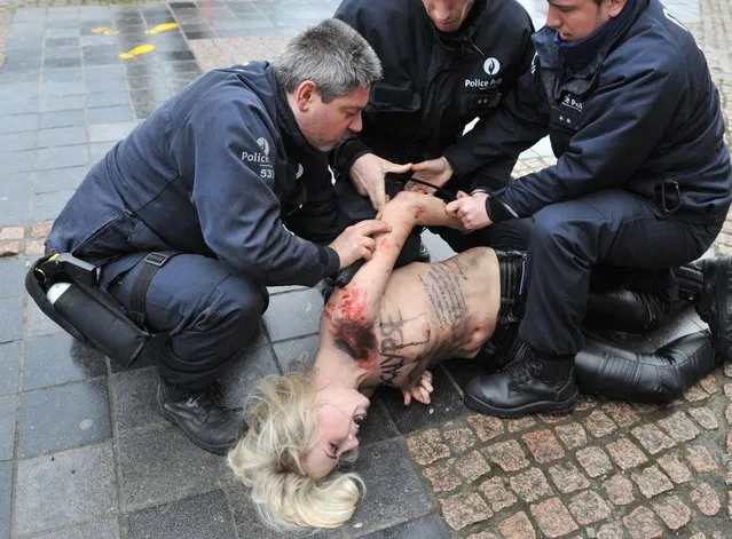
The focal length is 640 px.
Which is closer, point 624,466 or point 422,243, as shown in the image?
point 624,466

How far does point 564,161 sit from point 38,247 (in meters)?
3.20

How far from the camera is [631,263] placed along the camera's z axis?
10.0 ft

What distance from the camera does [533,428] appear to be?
121 inches

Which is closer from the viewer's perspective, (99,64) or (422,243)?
(422,243)

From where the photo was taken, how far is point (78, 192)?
2963mm

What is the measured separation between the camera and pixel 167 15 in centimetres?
884

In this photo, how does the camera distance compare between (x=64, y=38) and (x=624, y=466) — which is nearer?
(x=624, y=466)

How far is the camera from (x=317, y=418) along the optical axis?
2625 mm

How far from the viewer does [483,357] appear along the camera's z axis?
3.34 metres

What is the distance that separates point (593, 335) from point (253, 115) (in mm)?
2023

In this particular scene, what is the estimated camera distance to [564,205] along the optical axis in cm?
292

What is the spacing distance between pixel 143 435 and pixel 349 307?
112cm

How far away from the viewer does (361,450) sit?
9.62 ft

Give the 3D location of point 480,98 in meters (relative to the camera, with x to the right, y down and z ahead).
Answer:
(0.62, -0.93, 3.51)

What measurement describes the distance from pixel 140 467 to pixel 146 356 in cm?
70

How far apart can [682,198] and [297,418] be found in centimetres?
196

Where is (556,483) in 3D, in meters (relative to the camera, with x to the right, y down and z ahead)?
(0.83, 0.93, 2.80)

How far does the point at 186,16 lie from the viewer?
28.7 ft

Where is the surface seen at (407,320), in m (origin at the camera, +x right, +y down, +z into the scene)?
(0.19, 0.23, 2.90)

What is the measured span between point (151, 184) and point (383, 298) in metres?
1.12

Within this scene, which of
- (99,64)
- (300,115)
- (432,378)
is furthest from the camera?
(99,64)

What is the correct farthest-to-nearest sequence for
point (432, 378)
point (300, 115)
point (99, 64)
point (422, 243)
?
point (99, 64) > point (422, 243) > point (432, 378) > point (300, 115)
